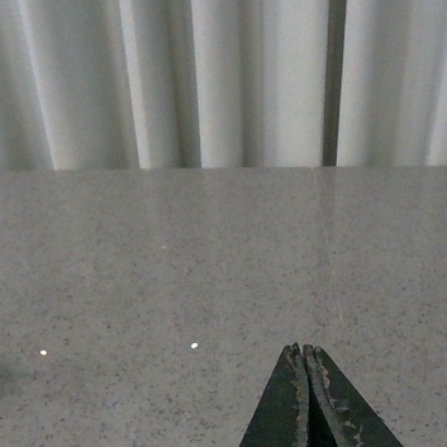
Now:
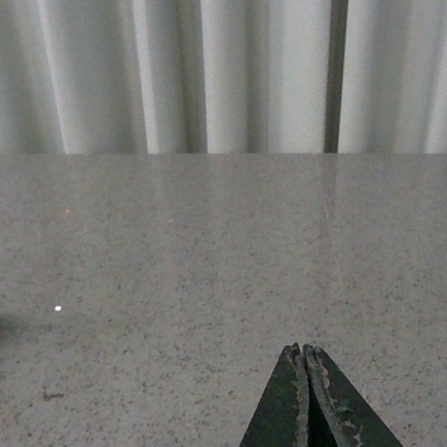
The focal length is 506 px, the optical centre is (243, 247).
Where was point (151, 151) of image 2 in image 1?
[143, 166]
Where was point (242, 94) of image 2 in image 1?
[236, 106]
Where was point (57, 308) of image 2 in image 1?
[43, 352]
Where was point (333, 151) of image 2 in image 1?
[332, 164]
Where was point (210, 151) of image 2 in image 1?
[204, 165]
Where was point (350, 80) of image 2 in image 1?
[348, 91]
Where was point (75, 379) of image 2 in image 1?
[61, 438]
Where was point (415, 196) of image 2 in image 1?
[418, 216]
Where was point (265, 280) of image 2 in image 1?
[262, 317]
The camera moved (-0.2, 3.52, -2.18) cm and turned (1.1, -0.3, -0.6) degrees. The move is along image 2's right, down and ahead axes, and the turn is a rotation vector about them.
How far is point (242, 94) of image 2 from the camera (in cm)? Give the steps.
Match in image 1: (236, 106)
Lens distortion: small
Corrected for the turn = (236, 106) rotated by (-1.1, 0.3, 0.6) degrees = (240, 116)
Parallax in y = 116 - 94 = 22 px
Pixels from centre = 116 - 247 = -131 px
Depth = (focal length * move down - pixels from centre * move ahead) / parallax = (506 * 3.52 - (-131) * (-2.18)) / 22 = (1781.12 - 285.58) / 22 = 1495.54 / 22 = 68.0 cm
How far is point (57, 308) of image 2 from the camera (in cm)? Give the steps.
Match in image 1: (43, 352)
Lens distortion: small
Corrected for the turn = (43, 352) rotated by (-1.1, 0.3, 0.6) degrees = (44, 360)
Parallax in y = 360 - 308 = 52 px
Pixels from centre = 360 - 247 = 113 px
Depth = (focal length * move down - pixels from centre * move ahead) / parallax = (506 * 3.52 - 113 * (-2.18)) / 52 = (1781.12 - (-246.34)) / 52 = 2027.46 / 52 = 39.0 cm
